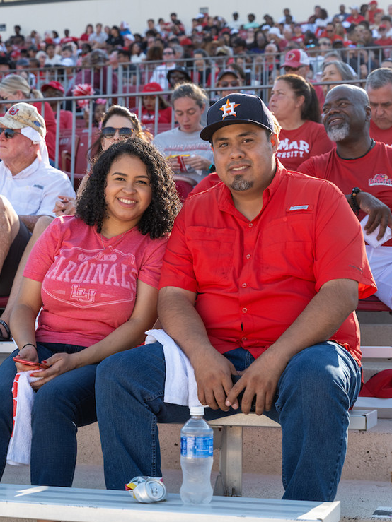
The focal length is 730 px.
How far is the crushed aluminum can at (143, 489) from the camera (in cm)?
202.3
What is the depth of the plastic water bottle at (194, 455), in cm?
212.5
